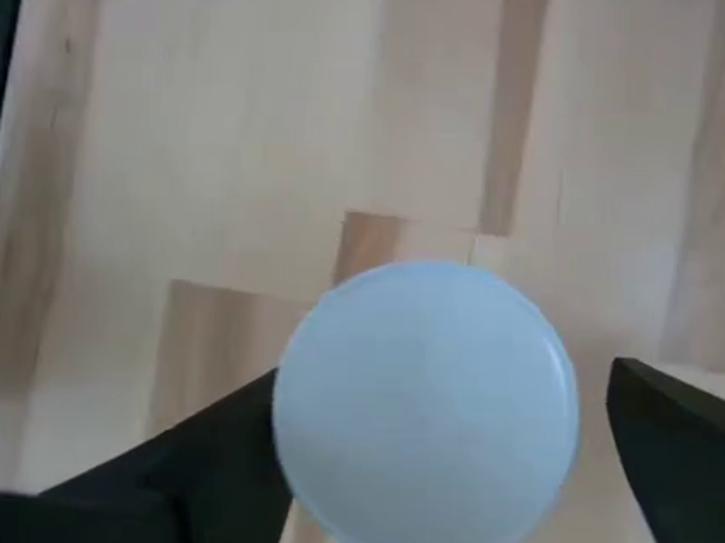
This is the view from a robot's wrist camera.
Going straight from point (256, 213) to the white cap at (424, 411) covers 9.0 cm.
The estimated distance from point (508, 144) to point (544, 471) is 9.3 cm.
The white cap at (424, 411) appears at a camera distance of 7.7 cm.
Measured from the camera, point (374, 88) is 14.9 cm away.
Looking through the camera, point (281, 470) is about 8.6 cm away.
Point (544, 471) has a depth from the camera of 7.5 cm.
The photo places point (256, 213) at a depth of 15.1 cm.
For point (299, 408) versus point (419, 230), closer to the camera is point (299, 408).
